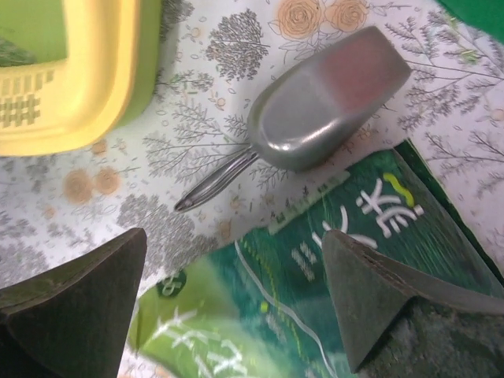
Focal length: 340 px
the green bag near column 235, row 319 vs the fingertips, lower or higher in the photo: lower
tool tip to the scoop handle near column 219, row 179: 18.1 cm
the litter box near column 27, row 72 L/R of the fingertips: left
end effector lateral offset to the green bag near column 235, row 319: right by 0.1 cm
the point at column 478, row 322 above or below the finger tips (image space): below
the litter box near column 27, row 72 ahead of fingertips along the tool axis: 17.4 cm
